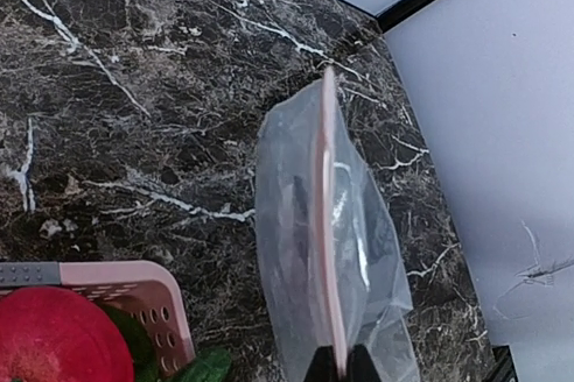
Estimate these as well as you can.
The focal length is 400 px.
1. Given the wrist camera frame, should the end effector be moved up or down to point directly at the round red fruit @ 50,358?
down
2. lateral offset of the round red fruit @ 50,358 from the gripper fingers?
left by 107mm
